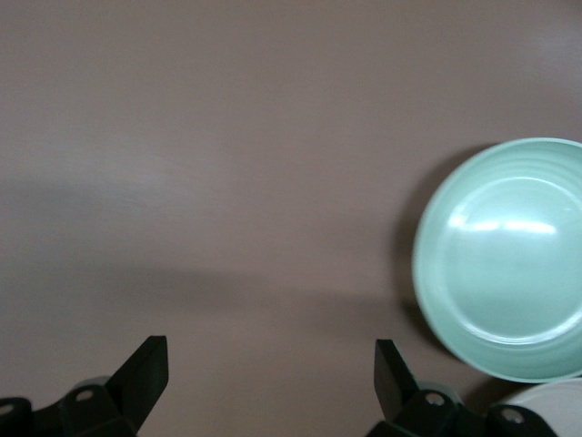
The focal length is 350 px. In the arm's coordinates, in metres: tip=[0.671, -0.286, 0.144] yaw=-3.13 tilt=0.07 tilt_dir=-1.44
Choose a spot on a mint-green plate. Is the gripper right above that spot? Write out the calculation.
Mint-green plate: pixel (497, 257)
Going straight down, the gripper lands at: (283, 289)
Error right in the picture ~ 0.183 m
Error up in the picture ~ 0.026 m
Picture right, in the arm's axes = (cos(yaw), sin(yaw)) = (cos(-3.13), sin(-3.13)) = (-1.000, -0.012)
Picture up, in the arm's axes = (-sin(yaw), cos(yaw)) = (0.012, -1.000)
Move = error right * picture right + error up * picture up = 0.183 * (-1.000, -0.012) + 0.026 * (0.012, -1.000) = (-0.183, -0.028) m
Goal = tip + move = (0.671, -0.286) + (-0.183, -0.028) = (0.488, -0.314) m
Distance to move = sqrt((-0.183)**2 + (-0.028)**2) = 0.185 m
Lined up (within 0.02 m)? 0.185 >= 0.02, so no
